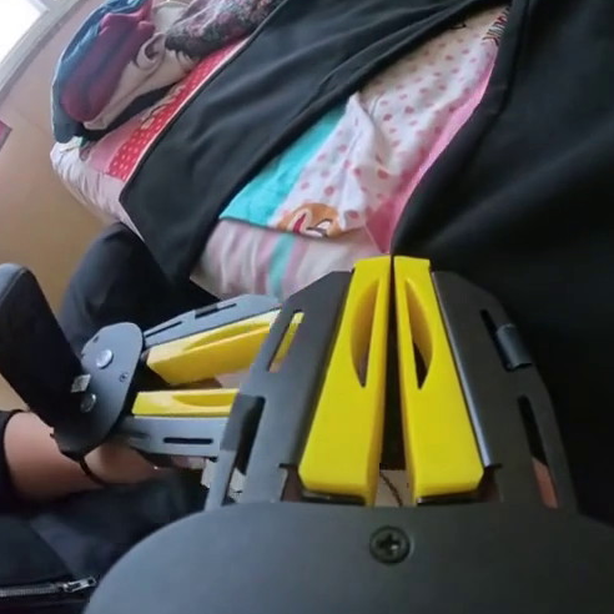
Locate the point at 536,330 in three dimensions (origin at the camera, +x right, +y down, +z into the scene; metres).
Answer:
(0.121, 0.015, 0.160)

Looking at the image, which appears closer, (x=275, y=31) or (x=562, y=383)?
(x=562, y=383)

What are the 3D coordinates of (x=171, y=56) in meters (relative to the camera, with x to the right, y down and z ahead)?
(-0.264, -0.424, 0.510)

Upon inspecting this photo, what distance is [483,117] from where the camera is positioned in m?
0.213

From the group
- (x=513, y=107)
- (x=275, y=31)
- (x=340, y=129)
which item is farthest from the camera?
(x=275, y=31)

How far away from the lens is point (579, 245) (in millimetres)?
155

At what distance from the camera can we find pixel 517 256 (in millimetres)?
174

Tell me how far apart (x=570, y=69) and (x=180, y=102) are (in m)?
0.514

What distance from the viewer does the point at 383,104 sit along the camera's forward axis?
0.275 m

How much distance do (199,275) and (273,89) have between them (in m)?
0.216

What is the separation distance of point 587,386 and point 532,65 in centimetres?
26.1

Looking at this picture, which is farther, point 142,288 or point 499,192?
point 142,288

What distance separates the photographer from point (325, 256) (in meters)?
0.247

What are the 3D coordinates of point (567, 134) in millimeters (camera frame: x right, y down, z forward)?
(172, -117, 174)

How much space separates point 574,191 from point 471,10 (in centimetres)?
28.4

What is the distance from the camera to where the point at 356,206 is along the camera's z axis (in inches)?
8.82

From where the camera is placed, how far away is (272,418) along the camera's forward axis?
0.074 meters

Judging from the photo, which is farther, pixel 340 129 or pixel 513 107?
pixel 340 129

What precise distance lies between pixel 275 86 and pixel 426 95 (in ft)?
0.567

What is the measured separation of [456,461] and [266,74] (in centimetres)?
42.5

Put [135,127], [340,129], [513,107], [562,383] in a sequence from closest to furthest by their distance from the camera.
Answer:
[562,383] < [513,107] < [340,129] < [135,127]

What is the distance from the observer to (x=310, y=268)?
25.4cm

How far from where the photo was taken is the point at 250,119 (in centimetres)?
34.2
